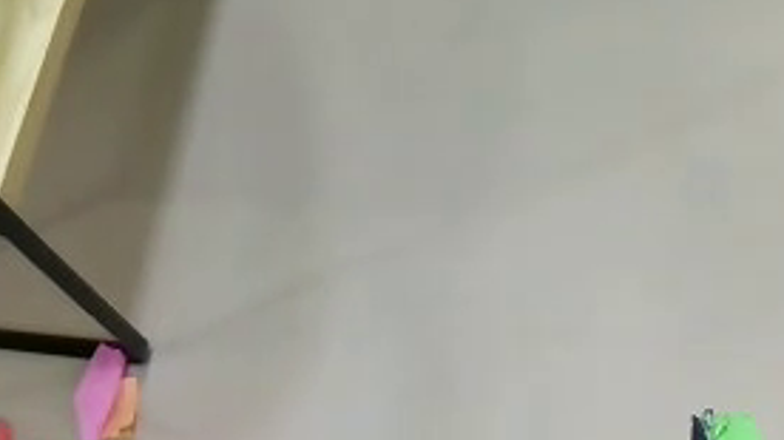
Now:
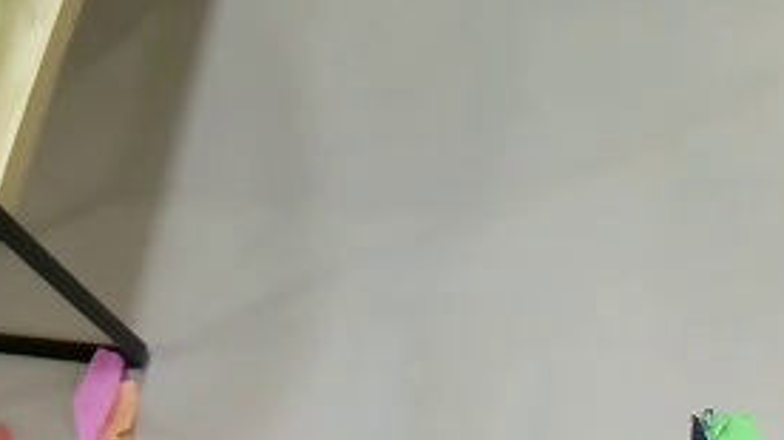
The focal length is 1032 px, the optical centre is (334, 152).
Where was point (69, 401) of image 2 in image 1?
[70, 398]
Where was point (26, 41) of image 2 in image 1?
[30, 36]
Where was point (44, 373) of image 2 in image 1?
[45, 369]
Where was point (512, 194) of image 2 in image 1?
[515, 192]
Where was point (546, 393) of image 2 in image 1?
[548, 391]
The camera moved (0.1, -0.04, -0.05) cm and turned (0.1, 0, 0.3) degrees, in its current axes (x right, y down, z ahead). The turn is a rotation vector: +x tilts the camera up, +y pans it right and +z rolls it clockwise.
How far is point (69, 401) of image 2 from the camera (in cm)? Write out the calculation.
Same point in image 1: (70, 398)
Lens distortion: too large to triangulate
Depth by eye ≈ 51.4 cm
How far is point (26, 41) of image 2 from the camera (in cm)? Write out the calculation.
Same point in image 1: (30, 36)
Lens distortion: too large to triangulate
Depth by eye ≈ 42.5 cm
